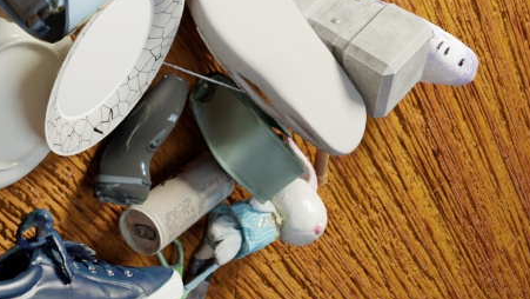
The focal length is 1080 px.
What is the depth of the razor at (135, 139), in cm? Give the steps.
Edges: (166, 74), (111, 203)
Physical span across the line of sight: about 13.4 cm
Span in the image = sqrt((166 - 111)^2 + (203 - 74)^2) = 140 px
Distance = focal length * physical span / span in the image = 1080 * 13.4 / 140 = 103.4 cm
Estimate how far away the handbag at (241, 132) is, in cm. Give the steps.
Edges: (195, 85), (284, 188)
Physical span across the line of sight: about 14.1 cm
Span in the image = sqrt((284 - 195)^2 + (188 - 85)^2) = 136 px
Distance = focal length * physical span / span in the image = 1080 * 14.1 / 136 = 112.0 cm
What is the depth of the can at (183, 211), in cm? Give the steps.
Edges: (127, 243), (222, 169)
Physical span across the line of sight: about 12.3 cm
Span in the image = sqrt((222 - 127)^2 + (243 - 169)^2) = 120 px
Distance = focal length * physical span / span in the image = 1080 * 12.3 / 120 = 110.7 cm
